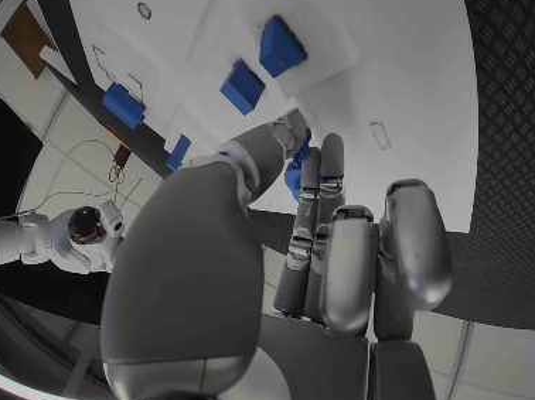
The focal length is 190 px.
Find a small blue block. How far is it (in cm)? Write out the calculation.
Position in the image: (279, 50)
Opposite edges: (263, 29), (291, 67)
Size in pixels = sqrt((291 - 263)**2 + (67 - 29)**2) = 47 px
Physical size ~ 2.0 cm
Distance from the camera = focal length * physical size / size in pixels = 190 * 2.0 / 47 = 8.1 cm
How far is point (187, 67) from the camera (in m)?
0.136
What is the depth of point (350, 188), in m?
0.177
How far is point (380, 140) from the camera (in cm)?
11.3
